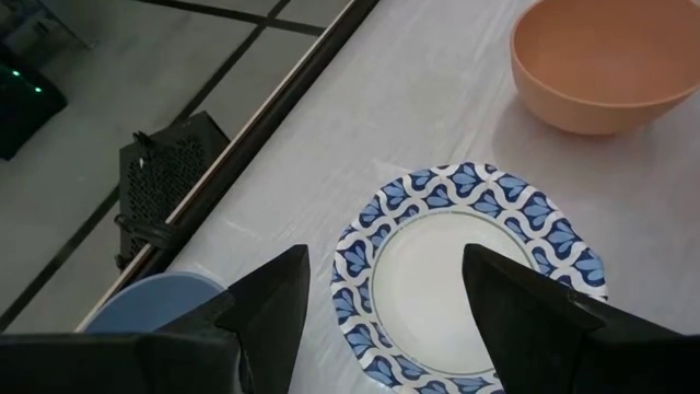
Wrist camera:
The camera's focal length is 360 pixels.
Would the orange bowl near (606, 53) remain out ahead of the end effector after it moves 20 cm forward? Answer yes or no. Yes.
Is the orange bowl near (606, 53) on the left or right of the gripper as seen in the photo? right
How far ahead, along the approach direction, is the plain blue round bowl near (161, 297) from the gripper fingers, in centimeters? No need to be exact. 14
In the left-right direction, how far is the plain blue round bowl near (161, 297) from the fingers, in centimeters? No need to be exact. 16 to the left
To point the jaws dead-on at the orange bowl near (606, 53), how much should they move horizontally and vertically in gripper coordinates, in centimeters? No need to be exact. 24 to the right and 7 up
